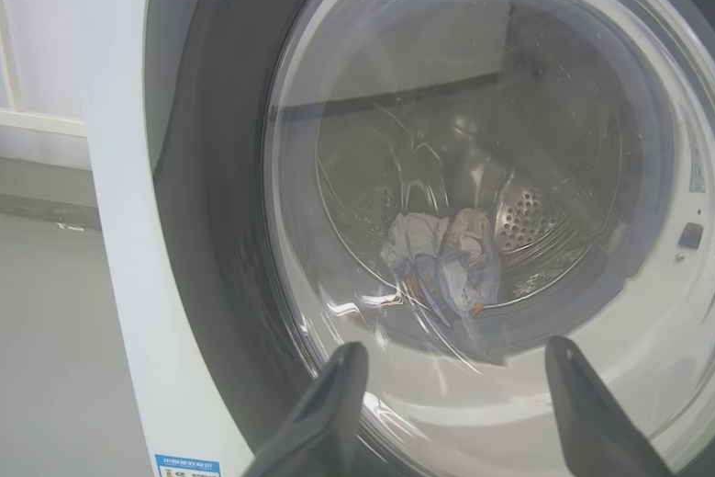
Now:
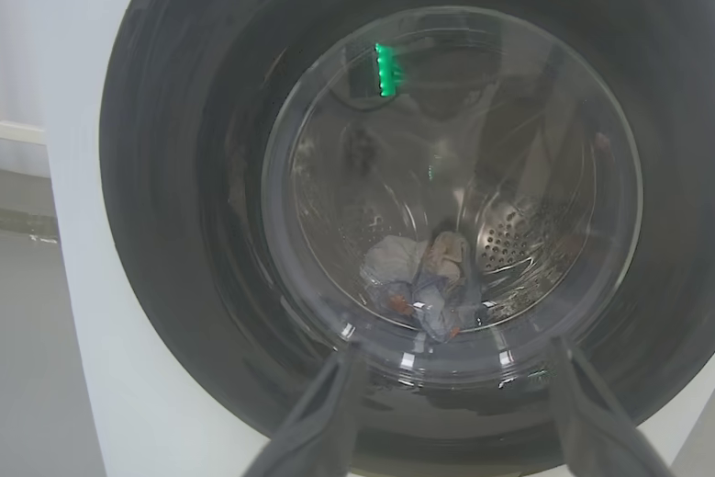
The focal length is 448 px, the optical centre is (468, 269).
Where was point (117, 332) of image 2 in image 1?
[157, 311]
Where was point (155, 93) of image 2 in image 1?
[191, 79]
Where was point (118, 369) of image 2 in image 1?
[158, 346]
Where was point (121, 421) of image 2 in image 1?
[161, 396]
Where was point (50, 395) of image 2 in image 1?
[85, 376]
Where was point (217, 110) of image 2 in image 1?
[250, 94]
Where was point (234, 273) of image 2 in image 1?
[267, 252]
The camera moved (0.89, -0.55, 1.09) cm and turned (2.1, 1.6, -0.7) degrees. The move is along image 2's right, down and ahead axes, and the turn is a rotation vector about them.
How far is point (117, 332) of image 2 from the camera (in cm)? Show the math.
In image 1: (157, 311)
Lens distortion: too large to triangulate
Depth ≈ 36.8 cm
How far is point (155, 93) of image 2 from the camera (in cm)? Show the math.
In image 1: (191, 79)
Lens distortion: too large to triangulate
Depth ≈ 26.5 cm
